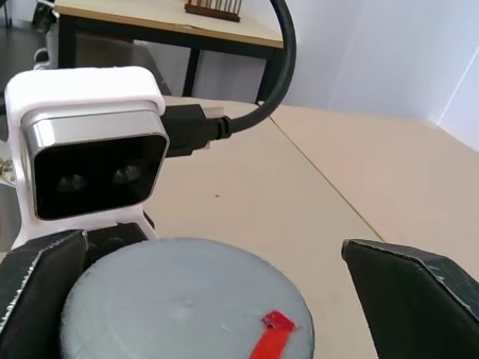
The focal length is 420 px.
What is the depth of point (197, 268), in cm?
8.7
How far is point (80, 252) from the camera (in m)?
0.097
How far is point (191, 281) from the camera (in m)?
0.083
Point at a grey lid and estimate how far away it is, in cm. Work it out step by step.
Location: (163, 329)
Endpoints: (63, 315), (312, 346)
Span in pixels = sqrt((312 - 63)^2 + (346 - 315)^2) = 251 px
Real span ≈ 4.5 cm
Depth = focal length * real span / span in pixels = 420 * 4.5 / 251 = 7.5 cm
